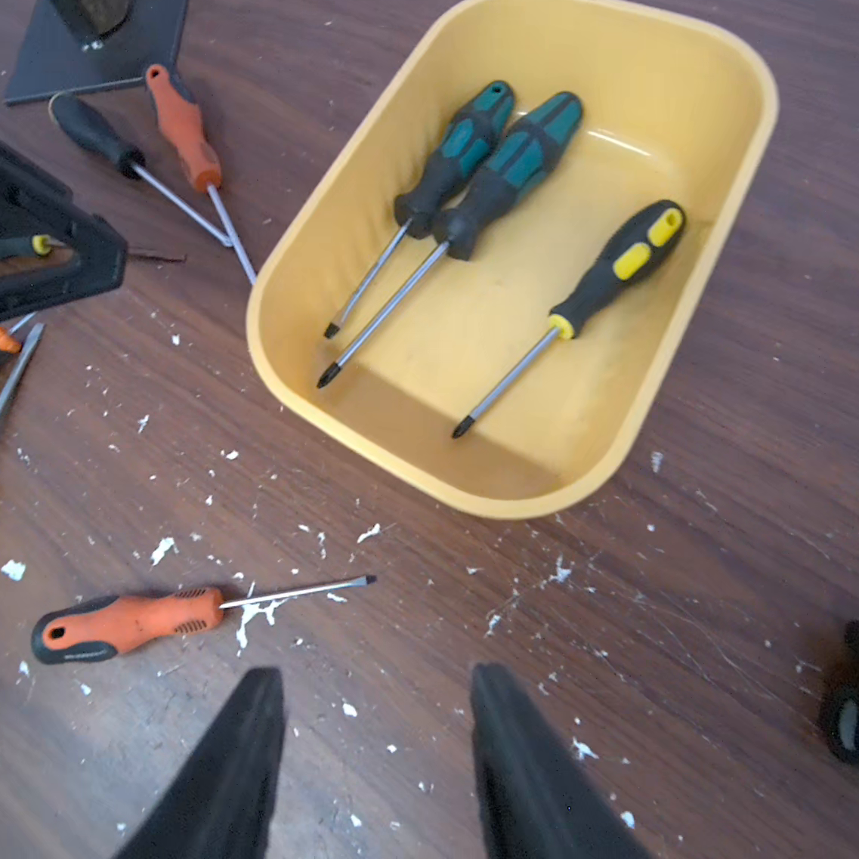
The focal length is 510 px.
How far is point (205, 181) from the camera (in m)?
0.341
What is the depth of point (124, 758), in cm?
23.3
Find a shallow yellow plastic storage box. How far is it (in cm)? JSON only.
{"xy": [672, 82], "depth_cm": 25.3}
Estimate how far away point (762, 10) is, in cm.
33.0
